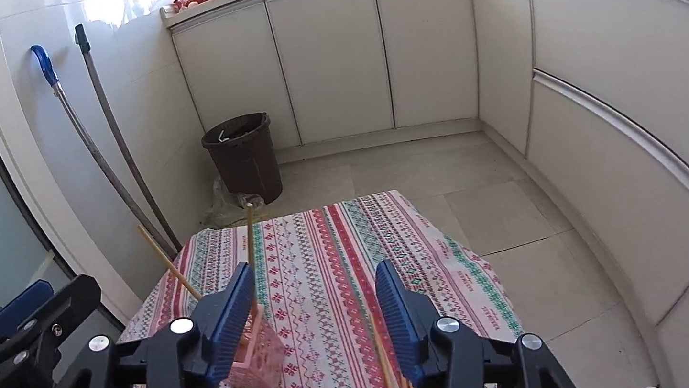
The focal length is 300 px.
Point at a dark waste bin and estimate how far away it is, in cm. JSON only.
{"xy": [239, 144], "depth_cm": 93.5}
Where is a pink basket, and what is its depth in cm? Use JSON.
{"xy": [258, 365], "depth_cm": 26.4}
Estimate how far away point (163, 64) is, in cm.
90.7
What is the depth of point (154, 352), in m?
0.062
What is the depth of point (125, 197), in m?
0.543
